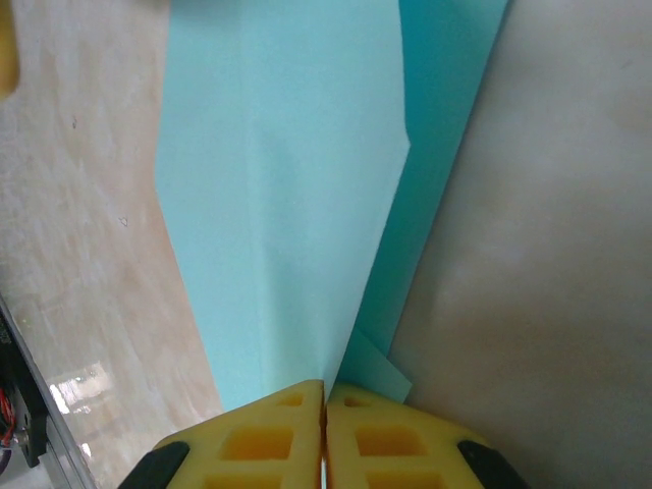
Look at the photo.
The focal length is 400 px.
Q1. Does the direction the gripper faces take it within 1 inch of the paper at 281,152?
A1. No

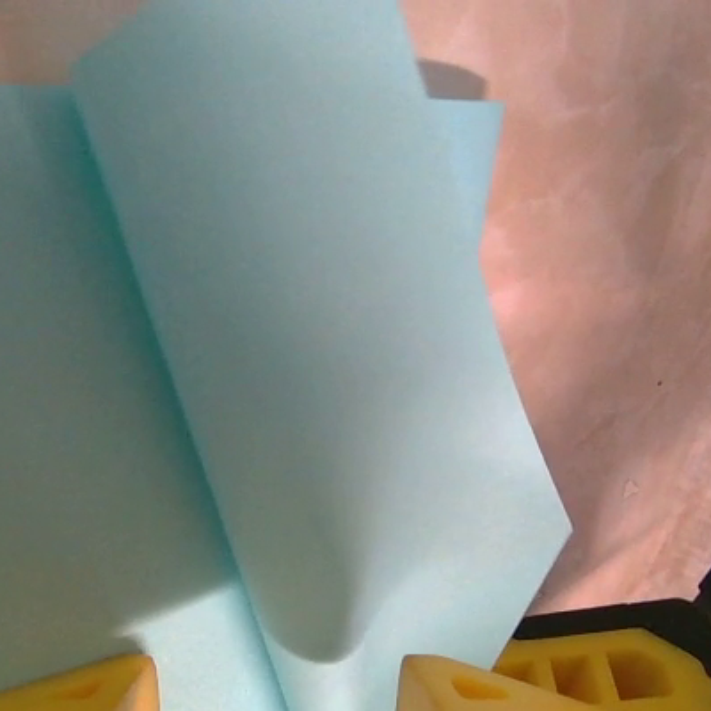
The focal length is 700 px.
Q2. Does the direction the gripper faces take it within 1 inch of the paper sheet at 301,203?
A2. No

